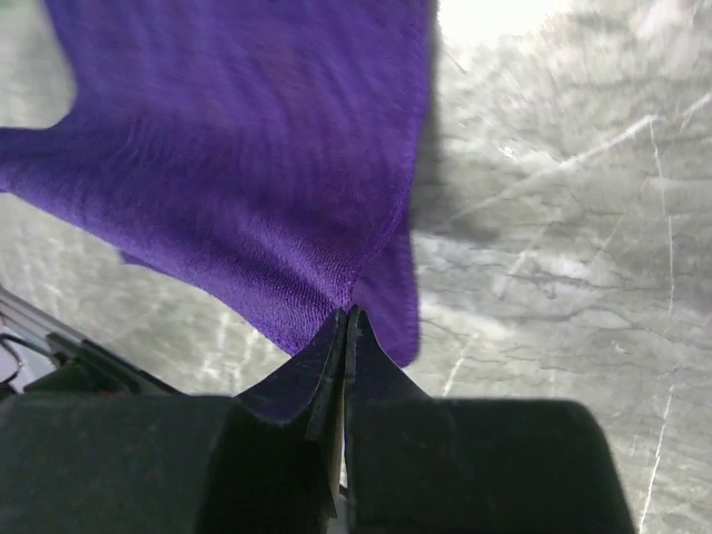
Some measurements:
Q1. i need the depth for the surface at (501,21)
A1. 153 mm

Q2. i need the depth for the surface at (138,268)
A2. 373 mm

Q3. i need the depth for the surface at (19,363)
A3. 707 mm

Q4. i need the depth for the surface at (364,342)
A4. 110 mm

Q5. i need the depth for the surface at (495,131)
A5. 168 mm

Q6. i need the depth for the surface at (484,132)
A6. 170 mm

